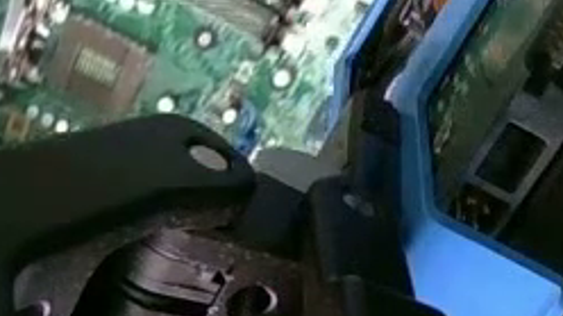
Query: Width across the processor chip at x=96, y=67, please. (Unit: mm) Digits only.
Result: 41
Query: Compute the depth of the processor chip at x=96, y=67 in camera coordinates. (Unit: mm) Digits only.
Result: 414
